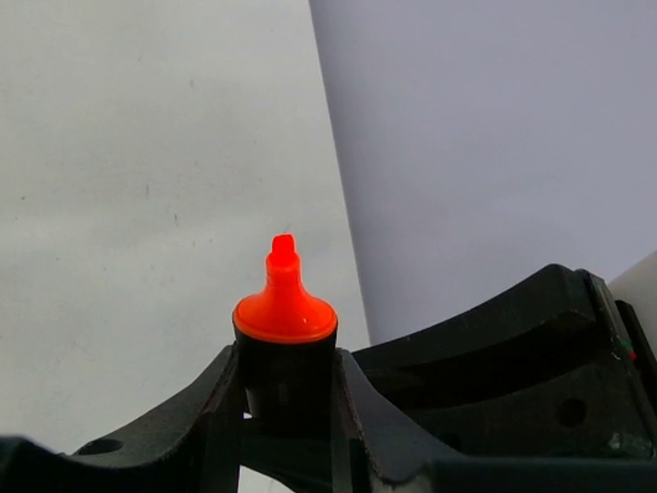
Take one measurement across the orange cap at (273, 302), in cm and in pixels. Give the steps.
True size ≈ 2.0 cm
Edges: (235, 324), (302, 286)
Size in the image = √((302 - 235)² + (324 - 286)²) = 77 px
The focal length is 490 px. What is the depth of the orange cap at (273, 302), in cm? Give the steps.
Depth = focal length × true size / size in the image = 490 × 2.0 / 77 = 12.7 cm
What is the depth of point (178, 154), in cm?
45.0
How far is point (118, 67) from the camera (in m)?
0.404
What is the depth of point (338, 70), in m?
0.654
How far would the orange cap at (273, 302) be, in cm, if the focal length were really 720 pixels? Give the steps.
Depth = focal length × true size / size in the image = 720 × 2.0 / 77 = 18.7 cm
